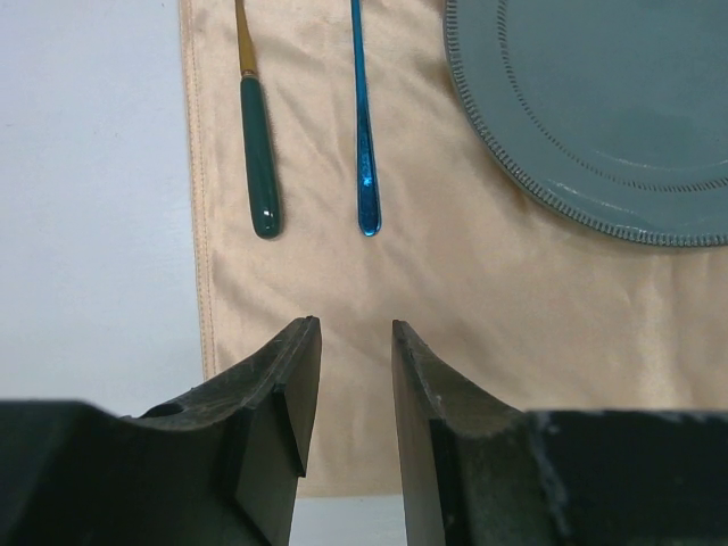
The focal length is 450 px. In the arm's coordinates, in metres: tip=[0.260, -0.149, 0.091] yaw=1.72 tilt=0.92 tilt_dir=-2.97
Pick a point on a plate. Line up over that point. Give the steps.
Plate: at (595, 99)
Going straight down, the gripper lands at: (367, 312)
Gap right in the image ≈ 0.111 m
Gap up in the image ≈ 0.105 m
Image right, in the arm's axes = (cos(yaw), sin(yaw)) = (cos(1.72), sin(1.72)) = (-0.149, 0.989)
Image up, in the arm's axes = (-sin(yaw), cos(yaw)) = (-0.989, -0.149)
Move = gap right × image right + gap up × image up = 0.111 × (-0.149, 0.989) + 0.105 × (-0.989, -0.149) = (-0.120, 0.094) m
Goal = tip + move = (0.260, -0.149) + (-0.120, 0.094) = (0.140, -0.055) m
Distance to move = √((-0.120)² + 0.094²) = 0.152 m
Lined up to begin with (within 0.02 m)? 0.152 ≥ 0.02, so no
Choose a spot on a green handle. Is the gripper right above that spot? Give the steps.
Green handle: at (266, 215)
Going straight down, the gripper lands at: (367, 312)
Gap right in the image ≈ -0.050 m
Gap up in the image ≈ 0.048 m
Image right, in the arm's axes = (cos(yaw), sin(yaw)) = (cos(1.72), sin(1.72)) = (-0.149, 0.989)
Image up, in the arm's axes = (-sin(yaw), cos(yaw)) = (-0.989, -0.149)
Move = gap right × image right + gap up × image up = -0.050 × (-0.149, 0.989) + 0.048 × (-0.989, -0.149) = (-0.040, -0.057) m
Goal = tip + move = (0.260, -0.149) + (-0.040, -0.057) = (0.220, -0.206) m
Distance to move = √((-0.040)² + (-0.057)²) = 0.070 m
Lined up (within 0.02 m)? 0.070 ≥ 0.02, so no
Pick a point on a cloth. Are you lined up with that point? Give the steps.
Cloth: at (557, 313)
Going straight down, the gripper lands at: (367, 312)
Gap right in the image ≈ 0.095 m
Gap up in the image ≈ 0.000 m
Image right, in the arm's axes = (cos(yaw), sin(yaw)) = (cos(1.72), sin(1.72)) = (-0.149, 0.989)
Image up, in the arm's axes = (-sin(yaw), cos(yaw)) = (-0.989, -0.149)
Move = gap right × image right + gap up × image up = 0.095 × (-0.149, 0.989) + 0.000 × (-0.989, -0.149) = (-0.014, 0.094) m
Goal = tip + move = (0.260, -0.149) + (-0.014, 0.094) = (0.246, -0.055) m
Distance to move = √((-0.014)² + 0.094²) = 0.095 m
Lined up (within 0.02 m)? 0.095 ≥ 0.02, so no
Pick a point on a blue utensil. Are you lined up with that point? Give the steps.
Blue utensil: at (367, 187)
Going straight down, the gripper lands at: (367, 312)
Gap right in the image ≈ -0.001 m
Gap up in the image ≈ 0.064 m
Image right, in the arm's axes = (cos(yaw), sin(yaw)) = (cos(1.72), sin(1.72)) = (-0.149, 0.989)
Image up, in the arm's axes = (-sin(yaw), cos(yaw)) = (-0.989, -0.149)
Move = gap right × image right + gap up × image up = -0.001 × (-0.149, 0.989) + 0.064 × (-0.989, -0.149) = (-0.063, -0.011) m
Goal = tip + move = (0.260, -0.149) + (-0.063, -0.011) = (0.197, -0.160) m
Distance to move = √((-0.063)² + (-0.011)²) = 0.064 m
Lined up (within 0.02 m)? 0.064 ≥ 0.02, so no
